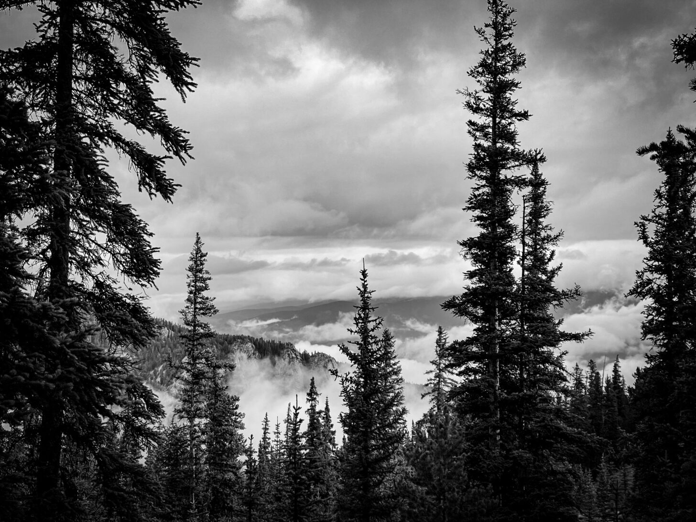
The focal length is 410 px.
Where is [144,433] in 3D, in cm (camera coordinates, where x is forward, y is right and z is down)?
(733, -368, 312)

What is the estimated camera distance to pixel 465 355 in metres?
16.1

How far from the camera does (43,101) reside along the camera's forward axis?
705 centimetres

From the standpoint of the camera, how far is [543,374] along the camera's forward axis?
1953 cm

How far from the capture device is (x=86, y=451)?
6.82 meters

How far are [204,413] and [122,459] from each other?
21.3 metres

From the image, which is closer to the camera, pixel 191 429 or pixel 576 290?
pixel 576 290

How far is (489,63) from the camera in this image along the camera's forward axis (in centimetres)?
1658

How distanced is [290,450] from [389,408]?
760cm

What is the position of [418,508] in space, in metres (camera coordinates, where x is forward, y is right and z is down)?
(13.49, 2.33, 8.25)

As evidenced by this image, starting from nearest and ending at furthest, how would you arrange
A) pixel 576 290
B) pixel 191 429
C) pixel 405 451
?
pixel 405 451, pixel 576 290, pixel 191 429

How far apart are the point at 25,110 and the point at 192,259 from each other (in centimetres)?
2325

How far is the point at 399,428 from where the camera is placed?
2180 cm

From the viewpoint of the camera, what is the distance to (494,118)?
657 inches

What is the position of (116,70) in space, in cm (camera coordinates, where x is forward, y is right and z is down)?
(755, -431, -354)

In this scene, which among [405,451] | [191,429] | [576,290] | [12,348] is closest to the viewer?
[12,348]

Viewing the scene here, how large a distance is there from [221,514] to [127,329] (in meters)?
26.9

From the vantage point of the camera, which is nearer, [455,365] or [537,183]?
[455,365]

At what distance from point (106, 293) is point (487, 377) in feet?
44.2

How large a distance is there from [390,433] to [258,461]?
53843mm

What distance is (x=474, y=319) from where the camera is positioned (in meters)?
16.5

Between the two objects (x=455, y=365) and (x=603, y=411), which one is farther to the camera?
(x=603, y=411)

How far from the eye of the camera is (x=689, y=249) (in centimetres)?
1728
